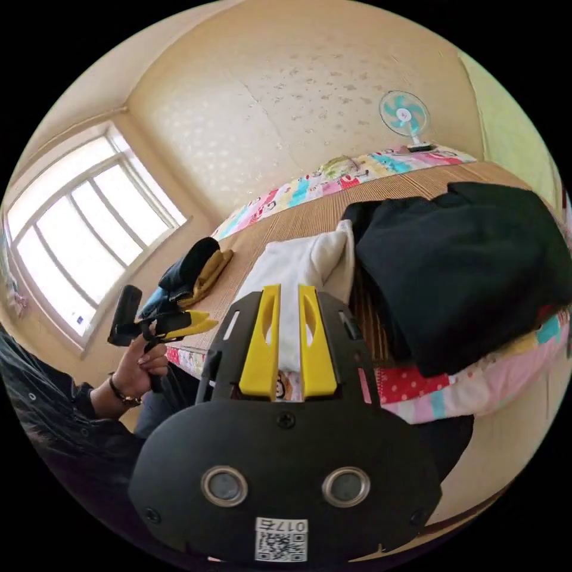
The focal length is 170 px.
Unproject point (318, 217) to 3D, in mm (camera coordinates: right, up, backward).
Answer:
(139, 331, -689)

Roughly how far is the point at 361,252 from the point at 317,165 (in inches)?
59.68

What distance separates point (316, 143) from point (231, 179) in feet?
3.184

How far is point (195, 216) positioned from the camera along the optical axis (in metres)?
1.817

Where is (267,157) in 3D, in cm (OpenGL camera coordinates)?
(-18.9, 131.3, -131.8)

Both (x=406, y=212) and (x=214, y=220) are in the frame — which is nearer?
(x=406, y=212)

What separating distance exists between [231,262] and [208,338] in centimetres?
44.8

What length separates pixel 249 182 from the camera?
154.1 cm

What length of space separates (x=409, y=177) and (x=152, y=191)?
2.507 meters

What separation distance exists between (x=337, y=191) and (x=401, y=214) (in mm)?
670

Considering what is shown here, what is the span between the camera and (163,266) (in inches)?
60.30

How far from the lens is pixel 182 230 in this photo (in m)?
1.712

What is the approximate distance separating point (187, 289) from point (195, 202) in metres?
1.780

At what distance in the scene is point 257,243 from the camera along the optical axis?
2.641 ft

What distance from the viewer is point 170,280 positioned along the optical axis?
0.684 metres

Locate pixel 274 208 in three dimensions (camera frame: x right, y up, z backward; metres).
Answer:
(-0.086, 0.581, -1.083)

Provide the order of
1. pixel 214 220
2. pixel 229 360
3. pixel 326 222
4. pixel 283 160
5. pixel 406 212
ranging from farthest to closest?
pixel 214 220, pixel 283 160, pixel 326 222, pixel 406 212, pixel 229 360

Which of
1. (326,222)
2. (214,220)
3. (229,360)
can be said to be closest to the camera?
(229,360)

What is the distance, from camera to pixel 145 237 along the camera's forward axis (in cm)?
146.5

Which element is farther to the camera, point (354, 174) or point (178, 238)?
point (178, 238)

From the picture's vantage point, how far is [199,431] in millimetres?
38

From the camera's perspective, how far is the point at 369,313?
305 mm
